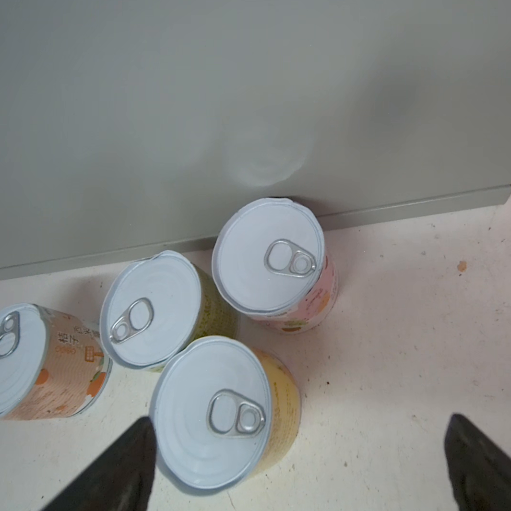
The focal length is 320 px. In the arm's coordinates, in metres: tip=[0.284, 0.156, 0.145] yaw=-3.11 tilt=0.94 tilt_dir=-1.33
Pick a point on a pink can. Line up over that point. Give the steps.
Pink can: pixel (273, 273)
Going straight down, the gripper lands at: (349, 422)
Error right in the picture ≈ -0.033 m
Error up in the picture ≈ 0.079 m
Picture right, in the arm's axes = (cos(yaw), sin(yaw)) = (cos(-3.11), sin(-3.11)) = (-1.000, -0.032)
Picture up, in the arm's axes = (-sin(yaw), cos(yaw)) = (0.032, -1.000)
Move = error right * picture right + error up * picture up = -0.033 * (-1.000, -0.032) + 0.079 * (0.032, -1.000) = (0.036, -0.078) m
Target = tip + move = (0.284, 0.156) + (0.036, -0.078) = (0.320, 0.078) m
Distance to move = sqrt(0.036^2 + (-0.078)^2) = 0.086 m
Already lined up (within 0.02 m)? 0.086 >= 0.02, so no
